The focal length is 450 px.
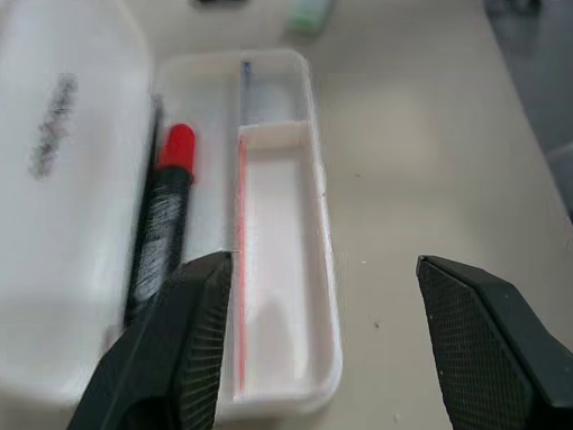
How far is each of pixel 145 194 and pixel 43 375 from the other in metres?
0.089

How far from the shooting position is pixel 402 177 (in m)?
0.217

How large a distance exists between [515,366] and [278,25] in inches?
10.55

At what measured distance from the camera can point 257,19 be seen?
0.947 feet

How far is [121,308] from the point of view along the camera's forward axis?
0.552ft

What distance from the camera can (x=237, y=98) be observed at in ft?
0.805

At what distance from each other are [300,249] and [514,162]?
12.0 cm

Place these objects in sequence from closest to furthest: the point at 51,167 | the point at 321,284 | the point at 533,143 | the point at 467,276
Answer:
the point at 467,276
the point at 51,167
the point at 321,284
the point at 533,143

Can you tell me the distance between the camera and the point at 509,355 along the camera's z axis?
0.061 meters

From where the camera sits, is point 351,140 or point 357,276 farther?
point 351,140

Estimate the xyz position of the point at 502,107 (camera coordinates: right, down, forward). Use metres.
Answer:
(0.119, -0.059, 0.241)

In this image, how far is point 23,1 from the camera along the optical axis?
0.152m

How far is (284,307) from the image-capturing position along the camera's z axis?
17.9 cm

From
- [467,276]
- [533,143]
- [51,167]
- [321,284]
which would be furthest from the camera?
[533,143]

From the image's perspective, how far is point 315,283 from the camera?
0.606 feet

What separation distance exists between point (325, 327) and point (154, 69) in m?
0.183

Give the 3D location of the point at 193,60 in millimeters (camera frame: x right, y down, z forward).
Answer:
(-53, -89, 256)

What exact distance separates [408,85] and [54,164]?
0.186 metres

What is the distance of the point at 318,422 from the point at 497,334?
11.2 centimetres

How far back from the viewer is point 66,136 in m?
0.165

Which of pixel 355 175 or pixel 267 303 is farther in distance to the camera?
pixel 355 175

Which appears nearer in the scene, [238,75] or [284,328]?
[284,328]

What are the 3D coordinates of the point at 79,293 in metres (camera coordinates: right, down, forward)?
(-0.073, 0.028, 0.156)
